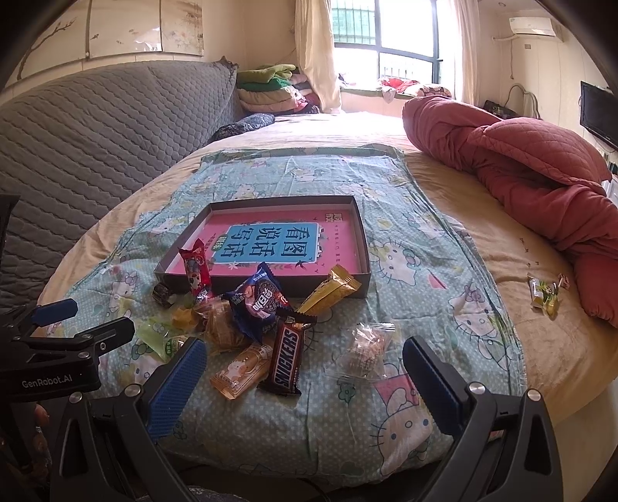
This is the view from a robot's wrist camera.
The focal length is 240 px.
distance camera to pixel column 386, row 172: 24.1 in
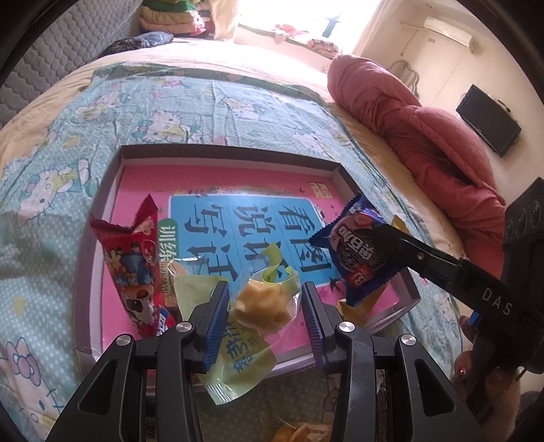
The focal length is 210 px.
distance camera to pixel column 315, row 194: 10.8 in
